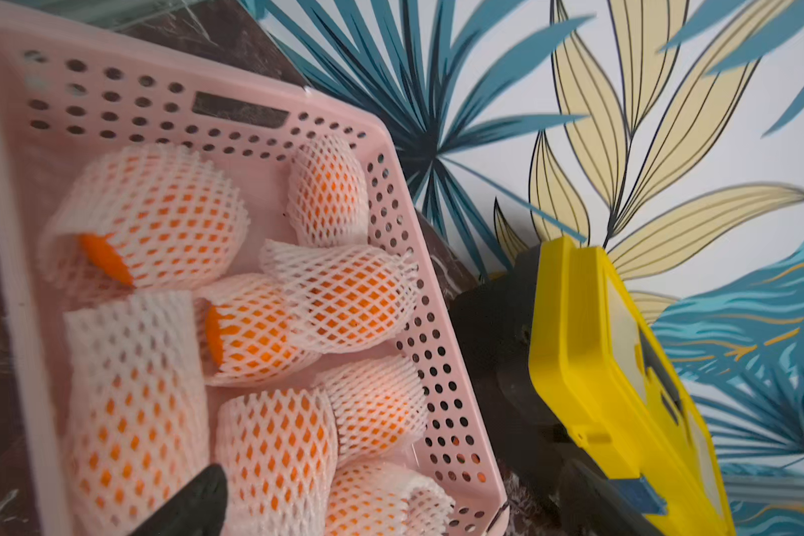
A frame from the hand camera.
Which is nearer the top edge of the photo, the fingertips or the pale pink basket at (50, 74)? The pale pink basket at (50, 74).
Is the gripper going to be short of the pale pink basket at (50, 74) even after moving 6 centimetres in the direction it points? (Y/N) Y
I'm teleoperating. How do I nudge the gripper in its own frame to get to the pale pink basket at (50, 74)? 16.9 centimetres to the left, 10.0 centimetres up and 13.1 centimetres forward.
